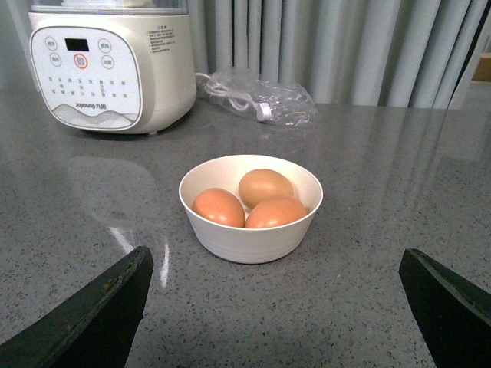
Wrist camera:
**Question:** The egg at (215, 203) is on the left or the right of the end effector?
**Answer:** It's left for the egg at (215, 203).

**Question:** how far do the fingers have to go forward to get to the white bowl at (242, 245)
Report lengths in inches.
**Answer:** That'd be 3.6 in.

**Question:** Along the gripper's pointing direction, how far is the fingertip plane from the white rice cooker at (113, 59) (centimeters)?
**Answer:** 33.1 cm from the fingertips.

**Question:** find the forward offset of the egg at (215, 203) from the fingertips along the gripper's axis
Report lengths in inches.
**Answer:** 5.0 in in the pointing direction.

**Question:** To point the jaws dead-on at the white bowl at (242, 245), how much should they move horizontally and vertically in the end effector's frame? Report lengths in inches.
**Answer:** Go 0.4 in to the left and 3.0 in down.

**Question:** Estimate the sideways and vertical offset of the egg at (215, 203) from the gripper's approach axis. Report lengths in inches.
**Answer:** The sideways and vertical offset from the gripper's axis to the egg at (215, 203) is 1.3 in to the left and 2.5 in down.

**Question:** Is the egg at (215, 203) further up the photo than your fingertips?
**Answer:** Yes.

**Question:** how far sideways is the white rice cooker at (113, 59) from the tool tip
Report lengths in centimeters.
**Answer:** 17.5 cm to the left, more or less.

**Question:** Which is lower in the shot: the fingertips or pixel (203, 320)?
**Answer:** Pixel (203, 320) is lower in the shot.

